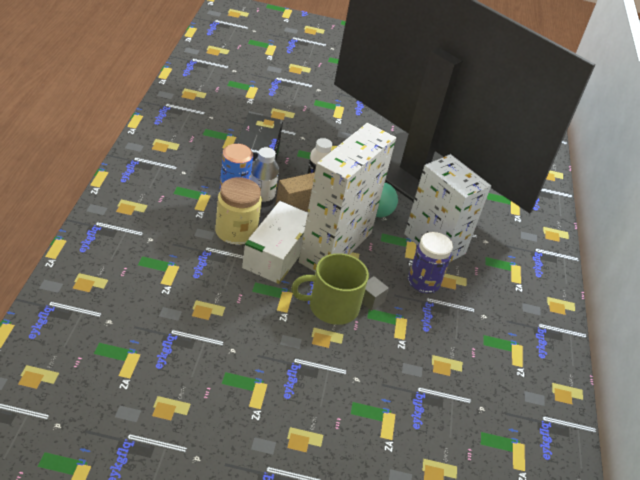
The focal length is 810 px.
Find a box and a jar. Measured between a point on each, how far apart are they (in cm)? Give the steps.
Box: pixel (276, 243), depth ~ 137.4 cm
Jar: pixel (430, 262), depth ~ 137.0 cm
Difference across the image ~ 26.2 cm
Depth difference = 137.4 - 137.0 = 0.4 cm
Distance = sqrt(difference across the image**2 + depth difference**2) = sqrt(26.2**2 + 0.4**2) = 26.2 cm
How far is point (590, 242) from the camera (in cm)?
160.3
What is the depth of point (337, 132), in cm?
174.6
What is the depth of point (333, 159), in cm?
130.0
